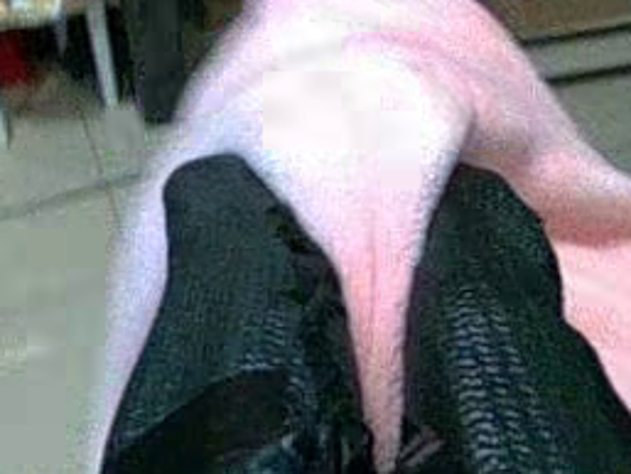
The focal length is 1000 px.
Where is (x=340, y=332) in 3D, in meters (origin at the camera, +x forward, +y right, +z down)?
(0.067, 0.002, 0.006)

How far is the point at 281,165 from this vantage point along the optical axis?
7.7cm

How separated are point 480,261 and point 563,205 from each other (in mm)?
54

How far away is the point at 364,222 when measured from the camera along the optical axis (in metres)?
0.073

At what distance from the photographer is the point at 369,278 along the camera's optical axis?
71 millimetres

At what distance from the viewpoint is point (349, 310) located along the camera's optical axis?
0.228 ft

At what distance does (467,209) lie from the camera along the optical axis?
0.076 meters

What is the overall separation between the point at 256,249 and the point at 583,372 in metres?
0.023

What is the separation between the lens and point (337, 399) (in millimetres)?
63

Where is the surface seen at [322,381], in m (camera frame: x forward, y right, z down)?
(0.063, 0.000, 0.009)

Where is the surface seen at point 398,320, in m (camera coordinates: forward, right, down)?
(0.071, 0.006, 0.006)

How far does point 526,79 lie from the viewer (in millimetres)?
139

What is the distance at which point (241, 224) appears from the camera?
0.073 metres

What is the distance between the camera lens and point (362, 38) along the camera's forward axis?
0.096 meters
